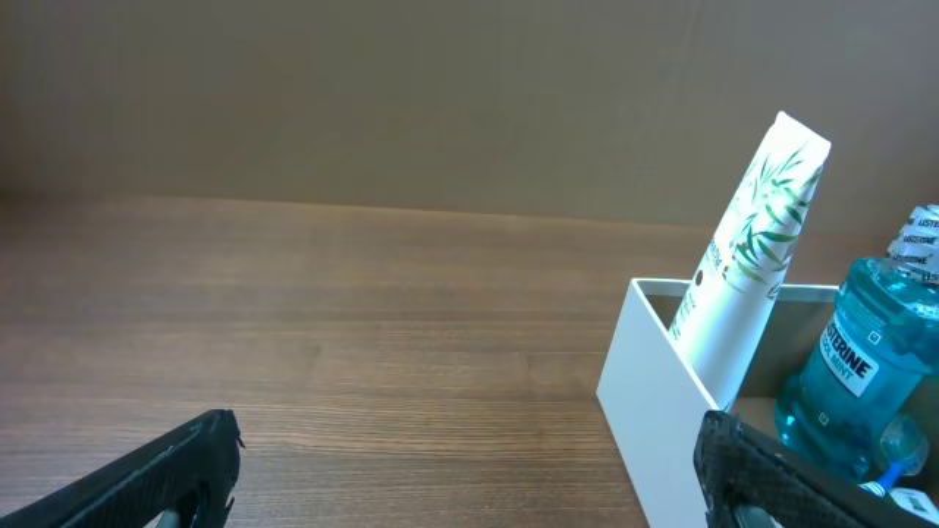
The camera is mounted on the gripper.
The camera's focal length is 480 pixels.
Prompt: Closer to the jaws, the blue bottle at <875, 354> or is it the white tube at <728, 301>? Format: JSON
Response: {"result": "white tube"}

